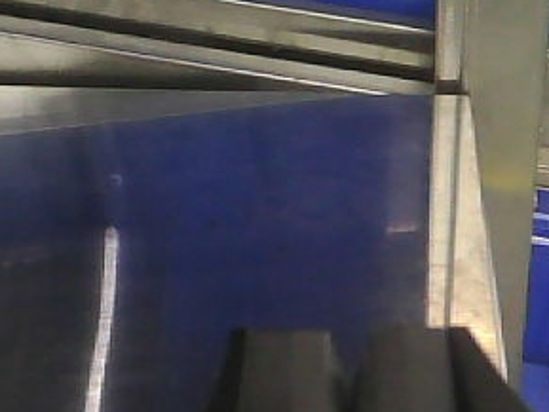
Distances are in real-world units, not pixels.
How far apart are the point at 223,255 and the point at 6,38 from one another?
0.297 m

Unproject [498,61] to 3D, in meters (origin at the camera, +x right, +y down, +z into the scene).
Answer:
(0.128, -0.083, 0.525)

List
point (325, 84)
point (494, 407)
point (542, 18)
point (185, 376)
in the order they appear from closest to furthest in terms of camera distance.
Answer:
point (494, 407)
point (185, 376)
point (542, 18)
point (325, 84)

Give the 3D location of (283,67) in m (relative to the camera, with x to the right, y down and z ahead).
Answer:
(0.006, -0.087, 0.587)

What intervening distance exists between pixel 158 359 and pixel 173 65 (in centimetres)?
30.2

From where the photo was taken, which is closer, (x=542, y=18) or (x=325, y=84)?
(x=542, y=18)

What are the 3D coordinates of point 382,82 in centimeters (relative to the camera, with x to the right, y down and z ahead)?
(6.9, -7.9, 59.5)

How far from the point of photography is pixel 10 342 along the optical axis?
1.159ft

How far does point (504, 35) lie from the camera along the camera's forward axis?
1.693 feet

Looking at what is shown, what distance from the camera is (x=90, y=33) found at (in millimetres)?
630

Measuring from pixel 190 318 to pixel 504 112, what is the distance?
260 millimetres

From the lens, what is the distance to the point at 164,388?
326 mm

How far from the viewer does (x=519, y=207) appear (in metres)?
0.567

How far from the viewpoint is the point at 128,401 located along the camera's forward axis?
12.63 inches

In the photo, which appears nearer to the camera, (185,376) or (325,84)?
(185,376)

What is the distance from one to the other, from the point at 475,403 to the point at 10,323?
291mm

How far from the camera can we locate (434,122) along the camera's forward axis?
55.1cm

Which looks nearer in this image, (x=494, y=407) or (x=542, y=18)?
(x=494, y=407)

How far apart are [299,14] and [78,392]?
0.314 m

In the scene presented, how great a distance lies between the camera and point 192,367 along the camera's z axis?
0.337m

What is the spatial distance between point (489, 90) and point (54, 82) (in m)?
0.281

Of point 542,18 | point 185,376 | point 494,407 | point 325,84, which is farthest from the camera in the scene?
point 325,84

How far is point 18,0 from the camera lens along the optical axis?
64.0 cm
